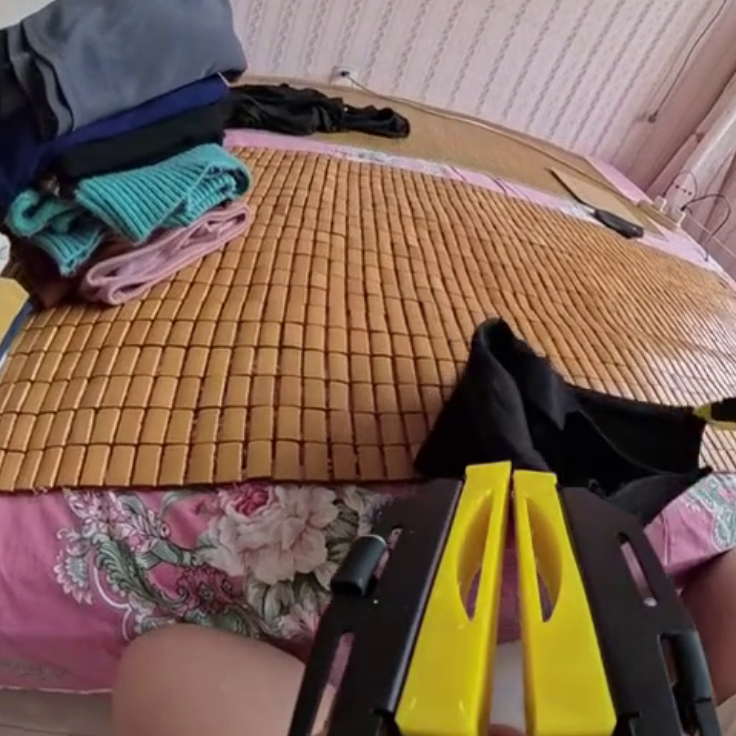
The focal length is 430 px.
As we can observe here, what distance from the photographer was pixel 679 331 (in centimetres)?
76.1

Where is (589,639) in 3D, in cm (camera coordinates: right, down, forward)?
(3.6, 4.6, 5.7)

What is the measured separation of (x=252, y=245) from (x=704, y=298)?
1.120m

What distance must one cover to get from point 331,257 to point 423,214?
0.280m

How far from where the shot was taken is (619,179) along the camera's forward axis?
1.789m

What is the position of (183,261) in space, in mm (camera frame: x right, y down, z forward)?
(-254, -147, 584)

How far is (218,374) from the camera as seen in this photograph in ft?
1.487

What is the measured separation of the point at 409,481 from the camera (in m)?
0.389

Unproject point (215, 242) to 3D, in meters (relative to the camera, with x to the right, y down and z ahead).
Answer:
(-0.224, -0.182, 0.623)

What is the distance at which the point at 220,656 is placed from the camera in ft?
0.914

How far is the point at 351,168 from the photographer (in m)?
0.984

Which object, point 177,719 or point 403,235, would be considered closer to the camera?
point 177,719

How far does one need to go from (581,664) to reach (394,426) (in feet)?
1.261

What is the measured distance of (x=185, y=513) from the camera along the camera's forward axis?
13.44 inches

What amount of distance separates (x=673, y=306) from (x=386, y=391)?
79.6 centimetres

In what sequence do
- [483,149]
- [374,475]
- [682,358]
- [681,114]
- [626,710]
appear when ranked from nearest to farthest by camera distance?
[626,710], [374,475], [682,358], [483,149], [681,114]

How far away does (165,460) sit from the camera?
0.374 meters

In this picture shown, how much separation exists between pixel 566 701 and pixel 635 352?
28.46 inches

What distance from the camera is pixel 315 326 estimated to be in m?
0.527

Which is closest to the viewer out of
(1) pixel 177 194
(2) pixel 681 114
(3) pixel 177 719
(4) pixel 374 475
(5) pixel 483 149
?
(3) pixel 177 719

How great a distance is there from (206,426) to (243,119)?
3.291 ft

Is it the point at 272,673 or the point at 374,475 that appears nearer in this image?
the point at 272,673

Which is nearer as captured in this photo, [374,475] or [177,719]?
[177,719]
